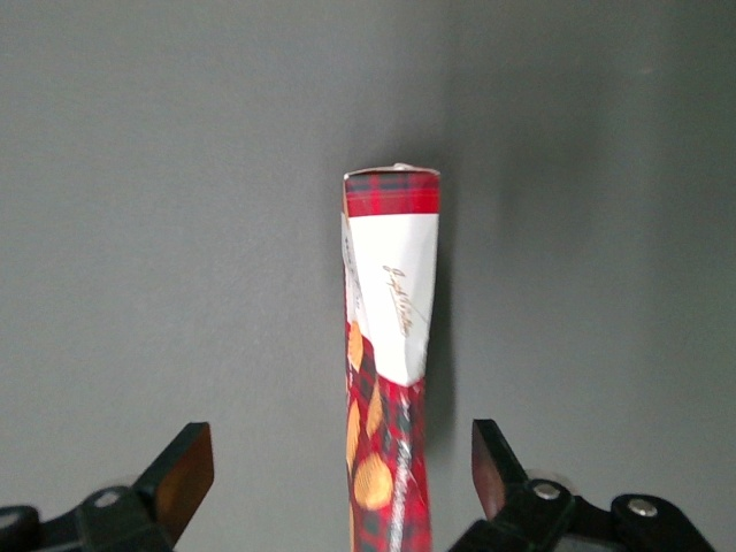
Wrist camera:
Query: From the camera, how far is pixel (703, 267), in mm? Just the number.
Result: 309
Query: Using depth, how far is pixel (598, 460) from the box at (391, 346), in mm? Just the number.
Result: 241
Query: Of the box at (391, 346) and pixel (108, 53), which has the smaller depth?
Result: box at (391, 346)
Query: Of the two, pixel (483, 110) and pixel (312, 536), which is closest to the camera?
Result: pixel (483, 110)
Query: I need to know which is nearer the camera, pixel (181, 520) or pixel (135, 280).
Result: pixel (181, 520)
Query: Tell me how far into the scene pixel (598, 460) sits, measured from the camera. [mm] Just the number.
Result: 334
